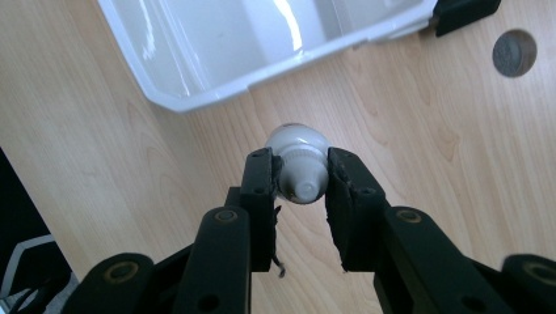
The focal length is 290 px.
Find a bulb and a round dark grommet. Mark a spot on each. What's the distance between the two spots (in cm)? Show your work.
Bulb: at (297, 153), depth ≈ 10.5 cm
Round dark grommet: at (514, 54), depth ≈ 29.9 cm
Gap in the image plane ≈ 26.6 cm
Depth gap = 29.9 - 10.5 = 19.4 cm
Total distance = sqrt(gap in the image plane^2 + depth gap^2) = sqrt(26.6^2 + 19.4^2) = 32.9 cm
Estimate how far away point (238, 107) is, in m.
0.280
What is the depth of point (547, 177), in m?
0.320
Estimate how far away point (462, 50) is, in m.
0.292
